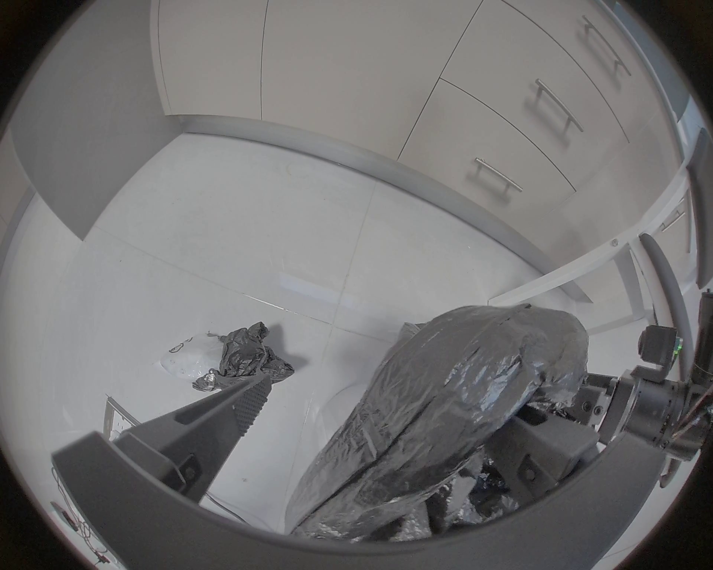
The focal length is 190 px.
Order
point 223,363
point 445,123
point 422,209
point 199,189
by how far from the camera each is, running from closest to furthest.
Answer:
point 223,363, point 445,123, point 199,189, point 422,209

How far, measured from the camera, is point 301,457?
0.244 metres

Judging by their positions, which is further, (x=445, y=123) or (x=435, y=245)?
(x=435, y=245)

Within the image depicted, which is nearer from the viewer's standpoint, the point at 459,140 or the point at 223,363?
the point at 223,363

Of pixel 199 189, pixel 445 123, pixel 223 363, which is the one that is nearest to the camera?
pixel 223 363

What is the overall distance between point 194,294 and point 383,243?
0.422 m

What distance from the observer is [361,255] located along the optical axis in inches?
16.69

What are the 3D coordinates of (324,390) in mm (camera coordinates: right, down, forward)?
(-53, 182, 301)

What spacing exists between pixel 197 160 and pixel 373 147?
20.61 inches

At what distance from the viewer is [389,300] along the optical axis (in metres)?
0.400

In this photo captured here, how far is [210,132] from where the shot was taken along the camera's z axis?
0.454m

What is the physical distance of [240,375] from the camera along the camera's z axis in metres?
0.208

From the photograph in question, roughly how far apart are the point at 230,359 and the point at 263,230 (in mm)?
282

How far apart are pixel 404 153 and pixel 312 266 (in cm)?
35.3

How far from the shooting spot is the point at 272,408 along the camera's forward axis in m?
0.269

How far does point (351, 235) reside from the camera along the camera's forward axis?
438 mm

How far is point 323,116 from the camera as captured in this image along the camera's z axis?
1.178 ft

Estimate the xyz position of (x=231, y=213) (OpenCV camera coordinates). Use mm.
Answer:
(-286, -165, 379)

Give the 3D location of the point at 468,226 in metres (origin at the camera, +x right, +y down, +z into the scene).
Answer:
(0.389, -0.202, 0.589)

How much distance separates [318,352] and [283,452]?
0.185 meters

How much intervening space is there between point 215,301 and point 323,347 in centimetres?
21.8

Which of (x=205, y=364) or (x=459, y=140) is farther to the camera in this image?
(x=459, y=140)

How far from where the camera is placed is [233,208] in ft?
1.262
